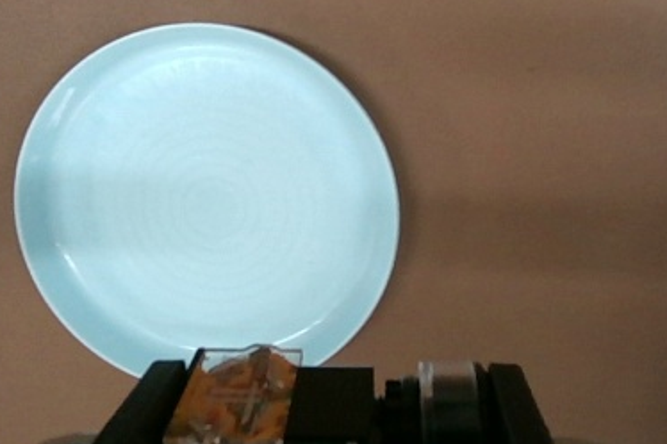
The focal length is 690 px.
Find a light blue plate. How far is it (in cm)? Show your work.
Pixel: (207, 200)
Edge pixels: (17, 207), (394, 185)
Apparent size = sqrt((394 - 17)**2 + (207 - 185)**2) = 378 px
Real size ~ 18.2 cm
Depth = focal length * real size / apparent size = 690 * 18.2 / 378 = 33.2 cm
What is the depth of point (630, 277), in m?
0.35
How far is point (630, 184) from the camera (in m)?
0.34
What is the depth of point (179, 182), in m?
0.34
